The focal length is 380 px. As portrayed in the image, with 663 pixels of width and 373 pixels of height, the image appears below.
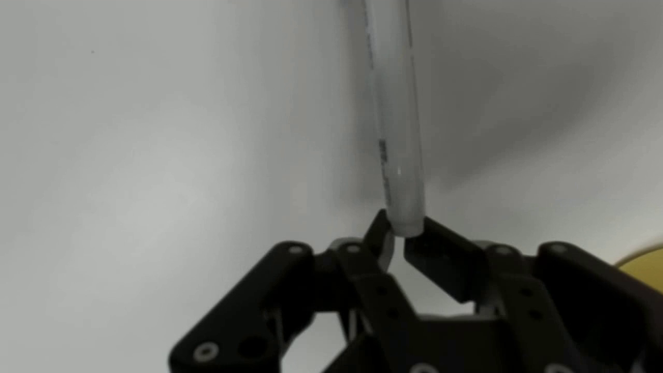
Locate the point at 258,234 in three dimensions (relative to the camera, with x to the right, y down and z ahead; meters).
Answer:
(-0.041, 0.025, 0.205)

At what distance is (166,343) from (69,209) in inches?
4.31

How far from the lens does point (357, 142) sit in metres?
0.18

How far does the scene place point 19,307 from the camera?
241 millimetres

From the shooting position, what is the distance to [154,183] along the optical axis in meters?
0.19

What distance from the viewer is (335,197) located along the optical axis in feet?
0.63

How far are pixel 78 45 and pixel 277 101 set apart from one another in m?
0.09

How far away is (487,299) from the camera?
11.7 centimetres

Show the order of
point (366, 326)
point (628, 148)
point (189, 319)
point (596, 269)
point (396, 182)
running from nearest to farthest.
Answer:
point (366, 326) < point (596, 269) < point (396, 182) < point (628, 148) < point (189, 319)

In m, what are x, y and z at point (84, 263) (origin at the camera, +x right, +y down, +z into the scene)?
(-0.144, 0.044, 0.220)

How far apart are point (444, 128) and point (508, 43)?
42 mm

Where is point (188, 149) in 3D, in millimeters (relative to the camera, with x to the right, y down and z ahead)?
(-70, -19, 182)

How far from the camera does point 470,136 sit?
0.567 feet

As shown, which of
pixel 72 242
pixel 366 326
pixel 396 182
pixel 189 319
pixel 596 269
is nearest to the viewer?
pixel 366 326

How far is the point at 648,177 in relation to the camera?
0.587ft

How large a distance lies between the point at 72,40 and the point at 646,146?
0.833 ft

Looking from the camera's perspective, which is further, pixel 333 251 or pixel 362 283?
pixel 333 251

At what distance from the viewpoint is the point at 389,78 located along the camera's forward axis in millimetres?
135

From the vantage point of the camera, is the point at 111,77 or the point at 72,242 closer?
the point at 111,77

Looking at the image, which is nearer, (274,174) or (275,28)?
(275,28)

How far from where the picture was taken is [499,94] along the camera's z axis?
163mm

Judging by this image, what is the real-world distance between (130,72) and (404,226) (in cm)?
13.4

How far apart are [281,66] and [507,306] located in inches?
4.86
